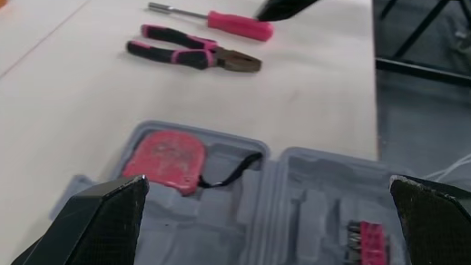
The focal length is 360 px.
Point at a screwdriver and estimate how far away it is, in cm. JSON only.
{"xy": [238, 24], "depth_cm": 45.4}
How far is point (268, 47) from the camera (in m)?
0.451
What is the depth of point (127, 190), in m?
0.085
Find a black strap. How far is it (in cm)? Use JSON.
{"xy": [256, 156], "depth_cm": 30.8}
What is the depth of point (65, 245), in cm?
6.1
